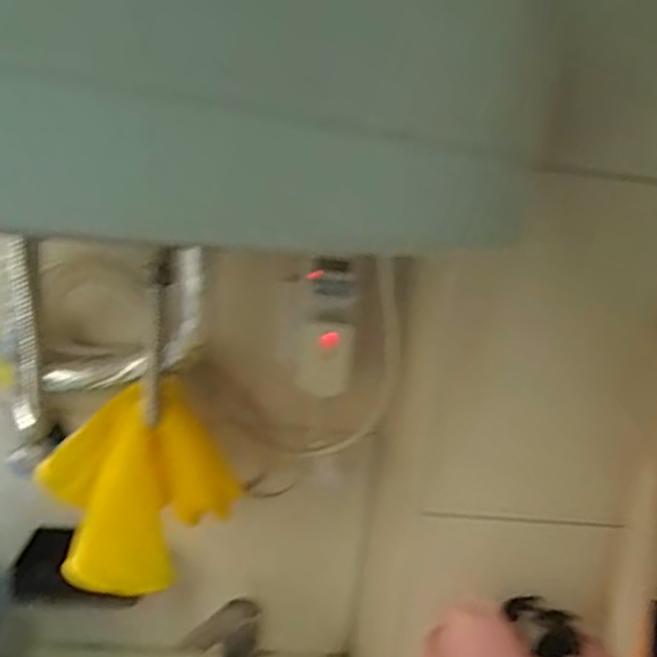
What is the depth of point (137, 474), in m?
0.56
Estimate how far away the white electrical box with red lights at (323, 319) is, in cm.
67.5
